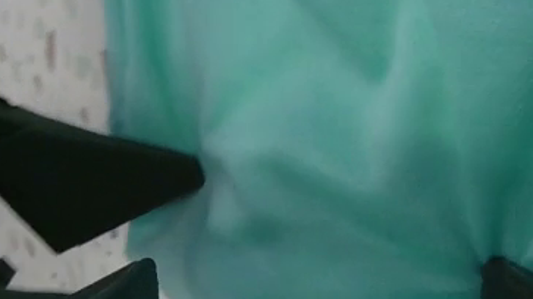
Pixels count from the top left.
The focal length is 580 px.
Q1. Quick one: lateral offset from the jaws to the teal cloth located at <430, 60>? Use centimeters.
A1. 3 to the right

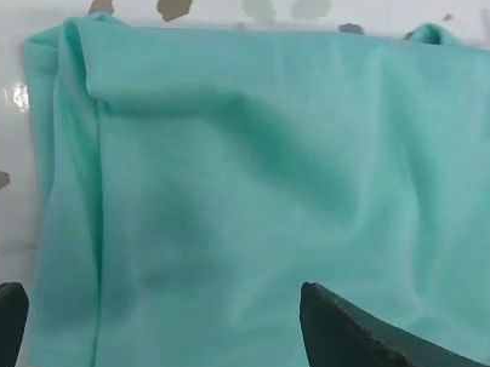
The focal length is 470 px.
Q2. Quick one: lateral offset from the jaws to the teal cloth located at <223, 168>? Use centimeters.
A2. 2 to the right

